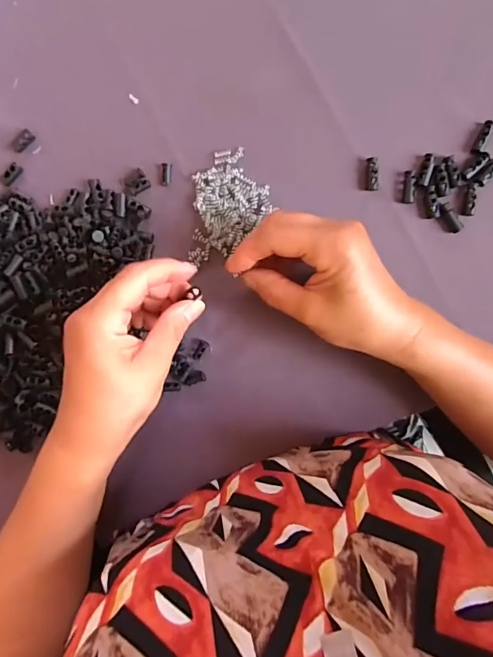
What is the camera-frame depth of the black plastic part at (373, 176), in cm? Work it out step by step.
Opposite edges: (372, 157), (372, 191)
Physical size across the line of sight: about 2.7 cm
Size in the image = 191 - 157 = 34 px
Focal length: about 430 px
Distance from the camera = focal length * physical size / size in the image = 430 * 2.7 / 34 = 34.1 cm
